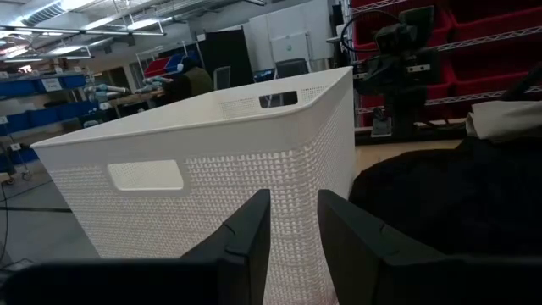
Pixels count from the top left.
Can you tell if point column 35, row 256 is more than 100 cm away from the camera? Yes.
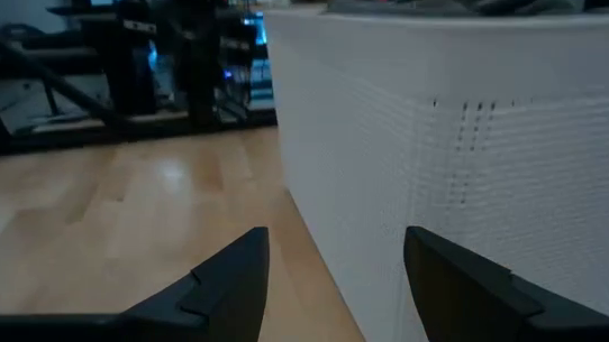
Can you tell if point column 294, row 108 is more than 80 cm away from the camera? No.
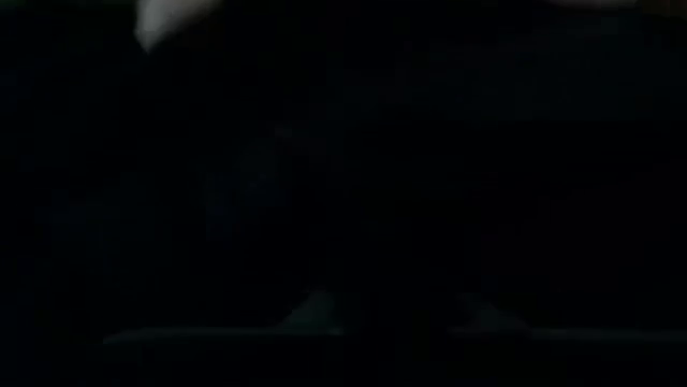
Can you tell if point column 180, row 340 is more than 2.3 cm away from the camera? Yes.
